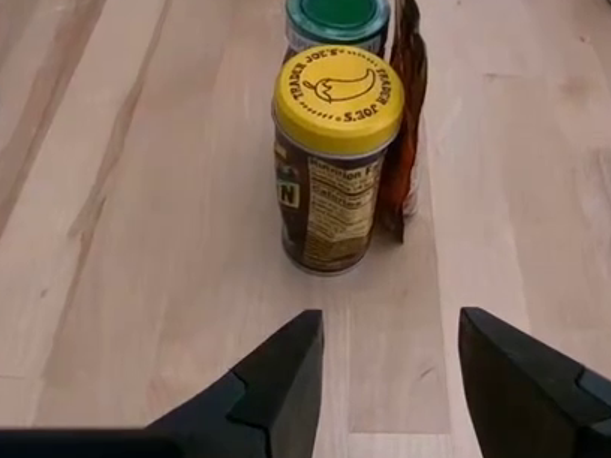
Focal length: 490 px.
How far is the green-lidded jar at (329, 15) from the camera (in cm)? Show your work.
True size ≈ 4.4 cm
Endpoints: (286, 16), (390, 14)
Size in the image = √((390 − 286)² + (16 − 14)²) = 104 px
Depth = focal length × true size / size in the image = 490 × 4.4 / 104 = 20.7 cm
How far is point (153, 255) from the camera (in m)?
0.255
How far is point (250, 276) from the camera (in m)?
0.253
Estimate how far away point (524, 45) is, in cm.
36.9
